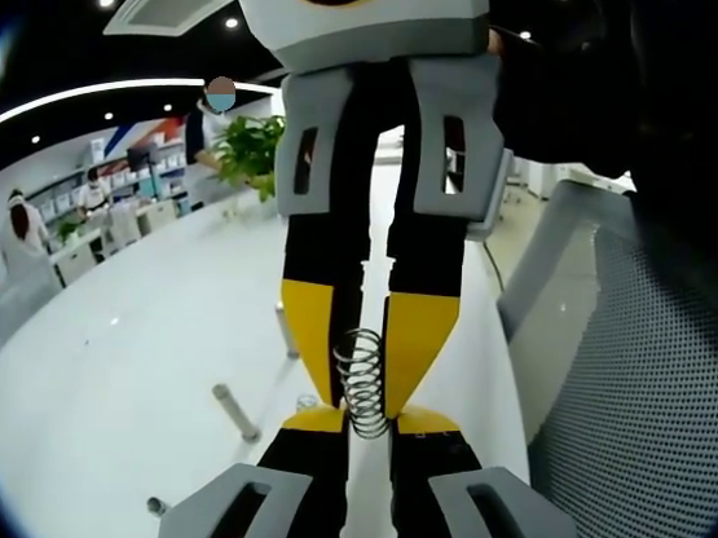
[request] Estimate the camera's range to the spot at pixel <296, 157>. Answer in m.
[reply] Maybe 0.093 metres.
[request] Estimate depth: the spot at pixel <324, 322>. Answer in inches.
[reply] Approximately 3.4 inches.
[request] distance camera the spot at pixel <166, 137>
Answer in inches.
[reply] 139.8 inches from the camera.
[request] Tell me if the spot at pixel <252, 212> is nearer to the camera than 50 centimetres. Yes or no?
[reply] no
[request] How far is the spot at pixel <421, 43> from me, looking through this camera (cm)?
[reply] Maybe 6.5 centimetres.
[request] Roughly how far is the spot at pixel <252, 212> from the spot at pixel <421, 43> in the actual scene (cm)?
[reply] It comes to 92.9 centimetres.
